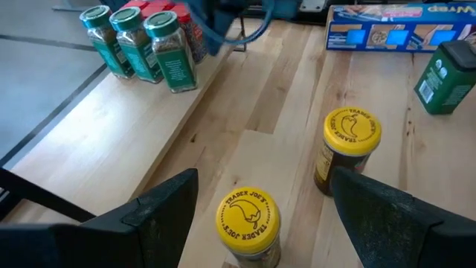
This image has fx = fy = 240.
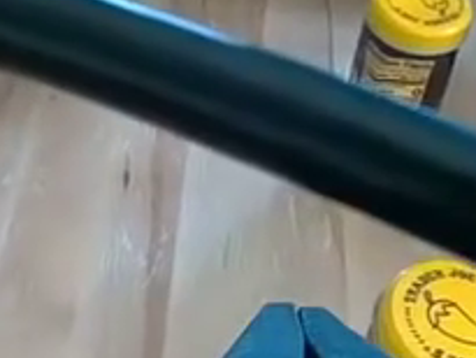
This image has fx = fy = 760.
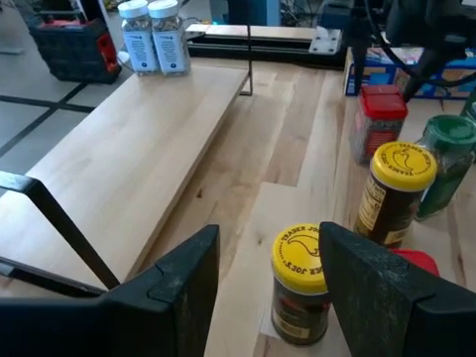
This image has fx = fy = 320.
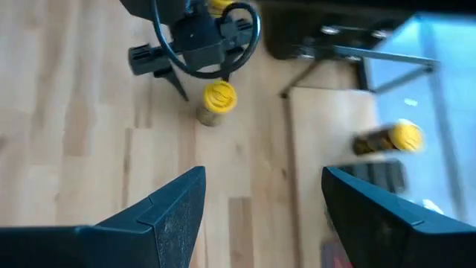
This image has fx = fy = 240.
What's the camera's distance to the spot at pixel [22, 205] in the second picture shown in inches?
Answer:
The camera is 15.8 inches from the spot at pixel [22, 205] in the second picture shown.
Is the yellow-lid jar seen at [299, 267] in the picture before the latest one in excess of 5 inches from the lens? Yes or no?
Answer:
yes
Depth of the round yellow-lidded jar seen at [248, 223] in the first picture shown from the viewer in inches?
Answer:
About 6.8 inches from the camera.
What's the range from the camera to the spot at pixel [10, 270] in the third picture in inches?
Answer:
It's about 13.5 inches away.
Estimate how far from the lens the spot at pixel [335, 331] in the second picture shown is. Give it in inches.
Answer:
Looks like 3.7 inches.
